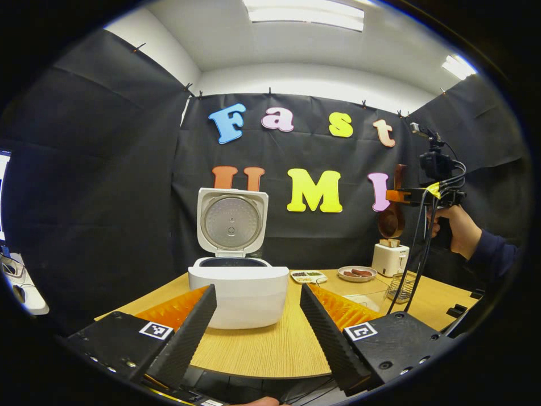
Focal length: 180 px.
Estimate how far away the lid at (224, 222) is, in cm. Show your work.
Physical span ≈ 22.0 cm
Endpoints: (197, 221), (265, 224)
Span in pixels = sqrt((265 - 197)^2 + (224 - 221)^2) = 68 px
Depth = focal length * physical span / span in pixels = 180 * 22.0 / 68 = 58.2 cm
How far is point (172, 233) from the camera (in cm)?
97.9
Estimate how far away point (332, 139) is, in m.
1.017
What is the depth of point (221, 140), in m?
1.039
